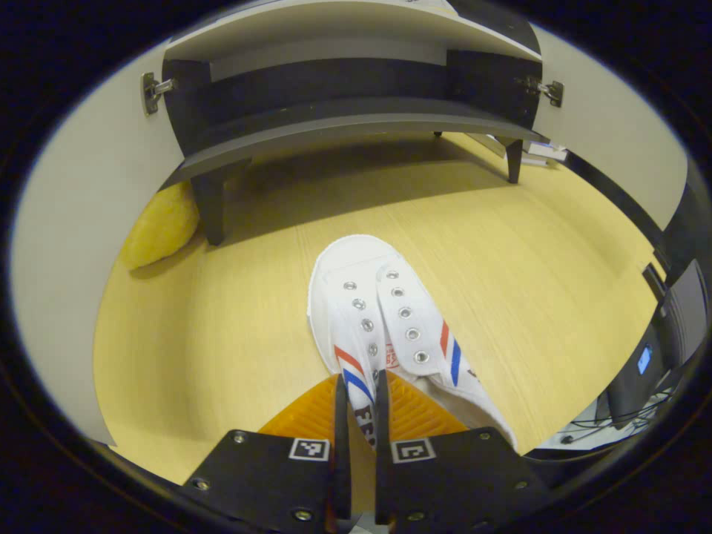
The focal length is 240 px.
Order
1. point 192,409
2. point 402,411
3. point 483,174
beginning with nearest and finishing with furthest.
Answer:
1. point 402,411
2. point 192,409
3. point 483,174

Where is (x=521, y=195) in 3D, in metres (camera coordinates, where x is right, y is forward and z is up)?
(0.269, 0.300, 0.134)

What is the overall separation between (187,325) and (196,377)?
0.07 meters

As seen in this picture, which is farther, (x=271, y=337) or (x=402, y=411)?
(x=271, y=337)

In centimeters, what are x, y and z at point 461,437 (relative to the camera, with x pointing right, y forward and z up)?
(3.9, 5.9, -7.2)

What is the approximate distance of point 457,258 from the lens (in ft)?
0.75

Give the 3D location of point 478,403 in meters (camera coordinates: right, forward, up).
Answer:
(0.072, 0.105, -0.093)

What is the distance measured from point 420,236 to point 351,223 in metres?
0.08

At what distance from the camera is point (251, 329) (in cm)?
19.6

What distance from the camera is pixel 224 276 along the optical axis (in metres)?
0.24

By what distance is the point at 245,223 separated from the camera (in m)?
0.29

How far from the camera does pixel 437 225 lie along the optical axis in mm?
262

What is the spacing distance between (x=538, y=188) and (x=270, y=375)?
0.51m

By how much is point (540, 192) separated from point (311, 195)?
39.6 centimetres

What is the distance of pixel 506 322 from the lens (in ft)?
0.59

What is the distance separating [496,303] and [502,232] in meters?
0.12

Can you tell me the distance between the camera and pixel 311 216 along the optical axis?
0.945ft

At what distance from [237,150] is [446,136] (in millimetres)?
486

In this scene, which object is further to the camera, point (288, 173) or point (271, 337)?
point (288, 173)

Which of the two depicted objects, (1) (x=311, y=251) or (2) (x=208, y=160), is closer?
(2) (x=208, y=160)

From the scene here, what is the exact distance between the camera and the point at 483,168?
352mm

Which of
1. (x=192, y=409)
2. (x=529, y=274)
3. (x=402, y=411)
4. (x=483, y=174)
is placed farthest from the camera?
(x=483, y=174)

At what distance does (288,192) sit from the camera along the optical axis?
1.077ft
